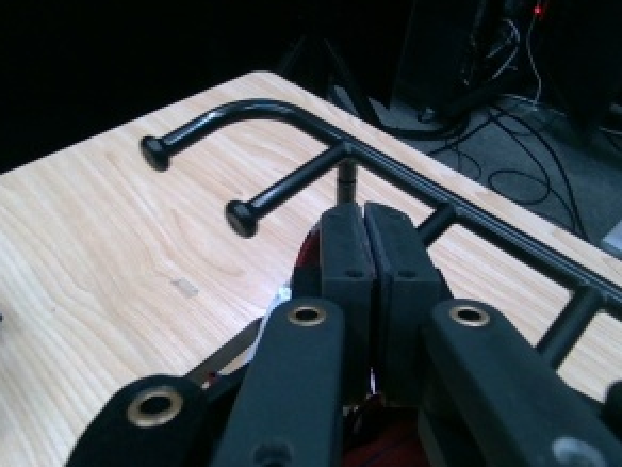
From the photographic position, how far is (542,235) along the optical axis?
1.309 ft

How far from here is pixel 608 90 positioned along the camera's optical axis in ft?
4.23

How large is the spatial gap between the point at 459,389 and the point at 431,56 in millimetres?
1585

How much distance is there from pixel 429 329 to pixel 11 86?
908mm

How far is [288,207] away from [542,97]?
168.4cm

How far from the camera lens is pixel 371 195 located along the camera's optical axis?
433 mm

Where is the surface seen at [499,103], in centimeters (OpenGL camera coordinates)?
(75.3, 51.9, -181.4)

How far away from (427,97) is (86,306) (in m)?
1.45

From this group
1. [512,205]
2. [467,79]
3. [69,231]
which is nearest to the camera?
[69,231]

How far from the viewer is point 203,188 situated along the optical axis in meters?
0.43

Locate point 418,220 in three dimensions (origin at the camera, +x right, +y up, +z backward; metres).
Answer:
(0.096, 0.012, -0.410)

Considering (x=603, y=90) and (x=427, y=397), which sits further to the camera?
(x=603, y=90)

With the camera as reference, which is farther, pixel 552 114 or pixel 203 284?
pixel 552 114

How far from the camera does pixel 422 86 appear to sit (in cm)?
156.1

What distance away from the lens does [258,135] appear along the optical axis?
0.50 meters

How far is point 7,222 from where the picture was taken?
1.308 feet

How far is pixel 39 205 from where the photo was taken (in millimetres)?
415

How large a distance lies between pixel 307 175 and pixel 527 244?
7.0 centimetres

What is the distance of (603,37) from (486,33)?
14.93 inches

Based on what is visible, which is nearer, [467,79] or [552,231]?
[552,231]

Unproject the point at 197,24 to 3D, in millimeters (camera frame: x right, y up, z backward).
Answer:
(-245, 451, -994)

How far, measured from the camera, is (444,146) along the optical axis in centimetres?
161.7

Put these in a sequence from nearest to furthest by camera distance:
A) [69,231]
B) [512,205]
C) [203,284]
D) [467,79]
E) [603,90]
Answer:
[203,284], [69,231], [512,205], [603,90], [467,79]
